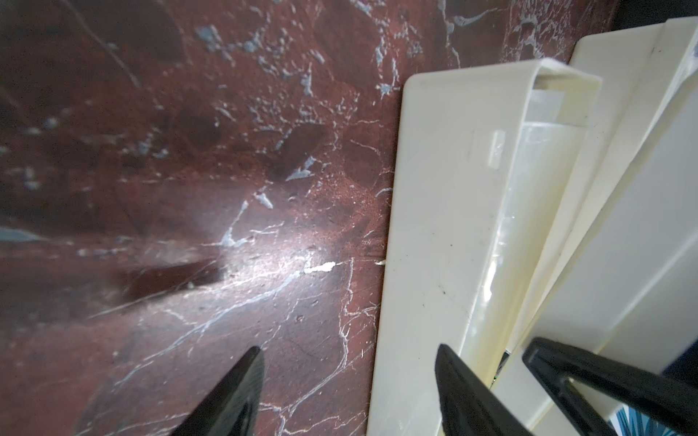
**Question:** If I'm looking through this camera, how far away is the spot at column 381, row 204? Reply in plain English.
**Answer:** About 0.157 m from the camera.

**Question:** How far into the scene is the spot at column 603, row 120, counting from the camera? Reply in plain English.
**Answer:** Roughly 0.230 m from the viewpoint.

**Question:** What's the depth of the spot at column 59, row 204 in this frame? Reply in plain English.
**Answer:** Around 0.073 m.

